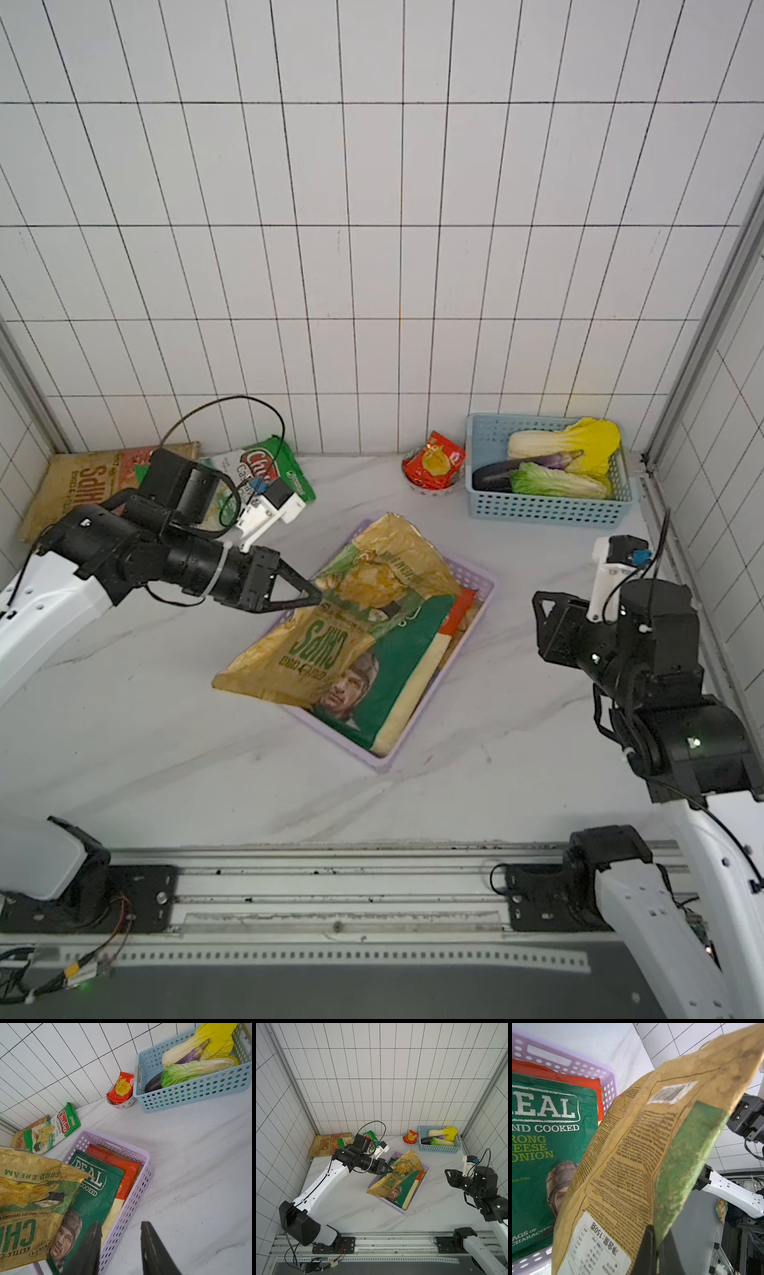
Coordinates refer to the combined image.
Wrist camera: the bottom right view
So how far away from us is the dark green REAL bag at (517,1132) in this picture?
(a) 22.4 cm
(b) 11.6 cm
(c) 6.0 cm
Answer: (a)
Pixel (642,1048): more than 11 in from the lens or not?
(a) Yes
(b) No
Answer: (a)
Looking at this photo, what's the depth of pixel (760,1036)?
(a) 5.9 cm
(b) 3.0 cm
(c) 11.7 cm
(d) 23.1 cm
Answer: (a)
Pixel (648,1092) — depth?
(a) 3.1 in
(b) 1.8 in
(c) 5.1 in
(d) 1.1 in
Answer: (c)
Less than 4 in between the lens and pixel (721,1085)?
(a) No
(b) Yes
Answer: (b)
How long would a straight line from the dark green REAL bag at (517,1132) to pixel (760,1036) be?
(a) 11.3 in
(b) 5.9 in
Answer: (a)
